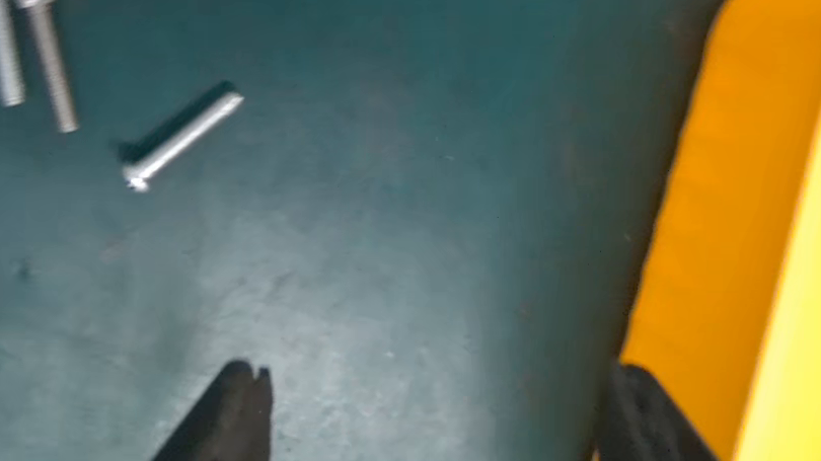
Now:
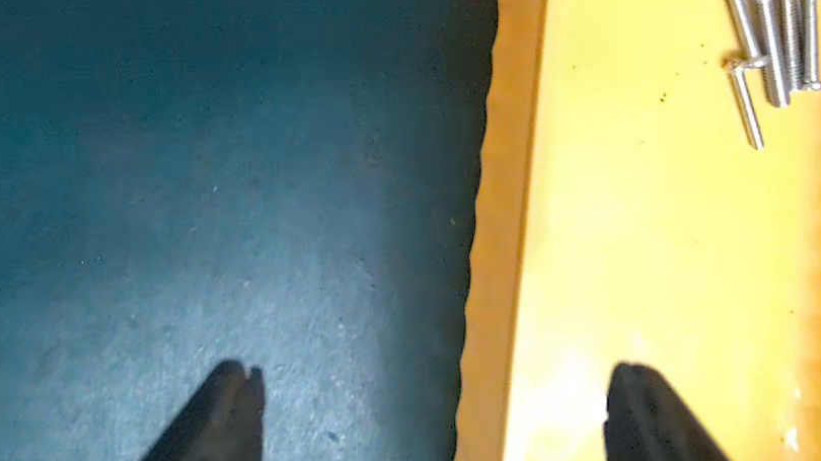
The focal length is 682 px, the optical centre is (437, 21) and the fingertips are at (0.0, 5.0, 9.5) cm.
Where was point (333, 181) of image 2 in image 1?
[543, 177]
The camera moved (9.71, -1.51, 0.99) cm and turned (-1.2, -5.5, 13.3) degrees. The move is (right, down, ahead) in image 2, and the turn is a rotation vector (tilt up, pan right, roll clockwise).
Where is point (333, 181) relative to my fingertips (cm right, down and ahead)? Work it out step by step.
Same point in image 1: (543, 177)
Lens distortion: small
Without the rotation = (543, 177) rotated by (1.2, 5.5, -13.3) degrees = (642, 129)
Disparity in x = 642 − 333 = 309 px
Pixels from centre = 642 − 437 = 205 px
Depth = (focal length × move right − pixels from centre × move ahead) ÷ disparity = (682 × 9.71 − 205 × 0.99) ÷ 309 = (6622.22 − 202.95) ÷ 309 = 6419.27 ÷ 309 = 20.8 cm
Right of the camera ≈ -3.2 cm
Down from the camera ≈ 4.6 cm
Offset = (right, down, depth) − fingertips = (-3.2, 4.6, 20.8) − (0.0, 5.0, 9.5) = (-3.2, -0.4, 11.3) cm
If I closed now, would that point be between the fingertips? no
